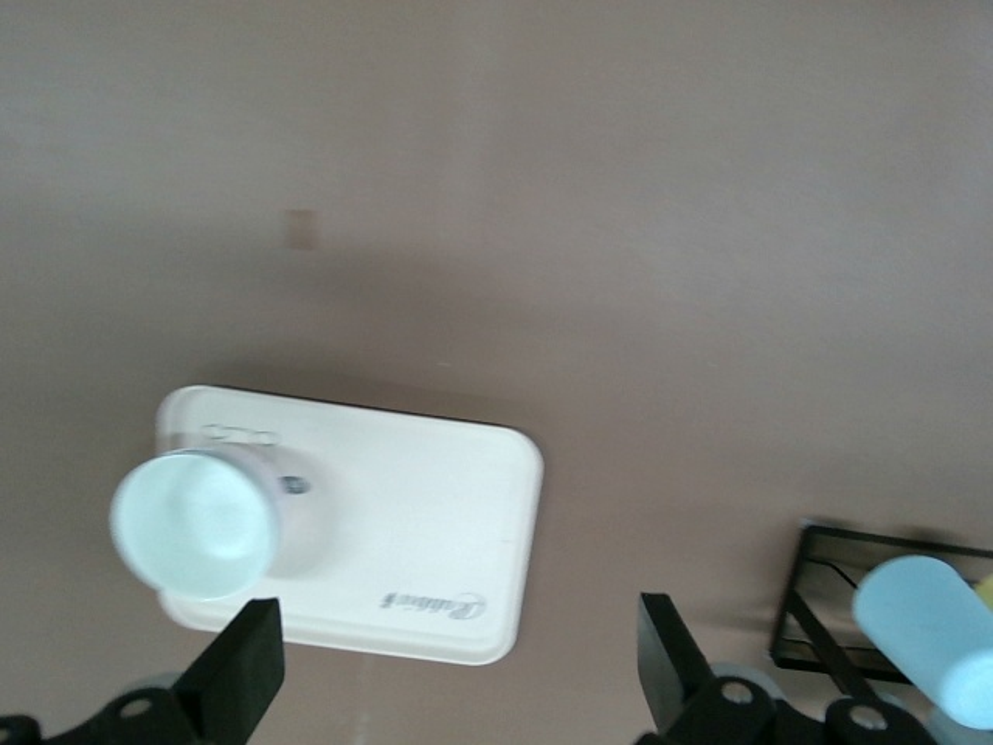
Would a 60 mm slot accommodate the white bowl @ (194, 520) widthwise?
(a) Yes
(b) No
(b)
